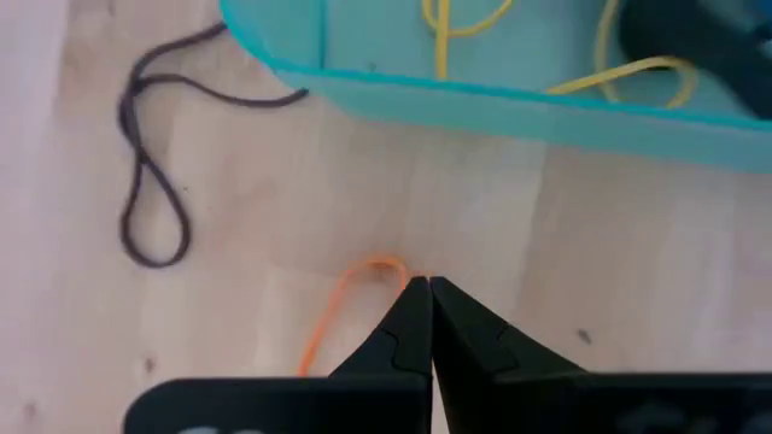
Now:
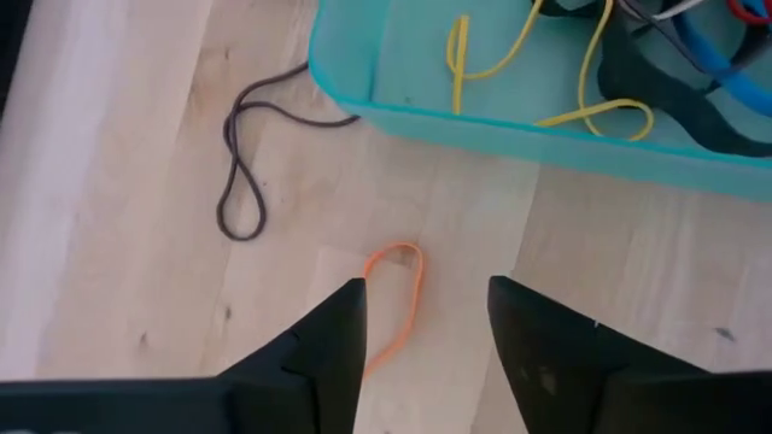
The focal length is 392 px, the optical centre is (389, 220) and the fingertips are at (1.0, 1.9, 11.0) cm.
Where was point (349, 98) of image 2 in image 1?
[292, 65]
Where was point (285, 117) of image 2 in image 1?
[205, 95]
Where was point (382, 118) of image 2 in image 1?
[341, 91]
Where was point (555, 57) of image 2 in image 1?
[563, 5]
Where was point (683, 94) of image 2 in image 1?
[732, 46]
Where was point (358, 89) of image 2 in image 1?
[305, 53]
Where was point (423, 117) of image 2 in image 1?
[396, 87]
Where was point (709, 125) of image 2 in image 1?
[765, 86]
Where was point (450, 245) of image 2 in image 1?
[439, 254]
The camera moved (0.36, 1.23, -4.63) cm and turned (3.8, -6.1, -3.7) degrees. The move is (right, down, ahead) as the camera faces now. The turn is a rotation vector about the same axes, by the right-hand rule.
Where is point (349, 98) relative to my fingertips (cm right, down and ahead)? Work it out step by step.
Same point in image 1: (292, 65)
Lens distortion: small
With the camera's turn undone = (292, 65) rotated by (-3.8, 6.1, 3.7) degrees = (346, 93)
Disparity in y = 93 − 98 = -5 px, too small to triangulate
Estimated depth ≈ 13.0 cm
Right of the camera = (x − centre x) × depth ÷ focal length = (349 − 389) × 13.0 ÷ 392 = -1.3 cm
Down from the camera = (y − centre y) × depth ÷ focal length = (98 − 220) × 13.0 ÷ 392 = -4.0 cm
Offset = (right, down, depth) − fingertips = (-1.3, -4.0, 13.0) − (1.0, 1.9, 11.0) = (-2.3, -5.9, 2.0) cm
Between the fingers? no
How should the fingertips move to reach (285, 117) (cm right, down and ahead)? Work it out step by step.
Same point in image 1: (205, 95)
Lens distortion: small
With the camera's turn undone = (205, 95) rotated by (-3.8, 6.1, 3.7) degrees = (264, 118)
Disparity in x = 264 − 285 = -21 px
Pixels from centre = 264 − 389 = -125 px
Depth = (focal length × move right − pixels from centre × move ahead) ÷ disparity = (392 × 0.36 − (-125) × (-4.63)) ÷ (-21) = (141.12 − 578.75) ÷ (-21) = -437.63 ÷ (-21) = 20.8 cm
Right of the camera = (x − centre x) × depth ÷ focal length = (285 − 389) × 20.8 ÷ 392 = -5.5 cm
Down from the camera = (y − centre y) × depth ÷ focal length = (117 − 220) × 20.8 ÷ 392 = -5.5 cm
Offset = (right, down, depth) − fingertips = (-5.5, -5.5, 20.8) − (1.0, 1.9, 11.0) = (-6.5, -7.4, 9.8) cm
Between the fingers? no
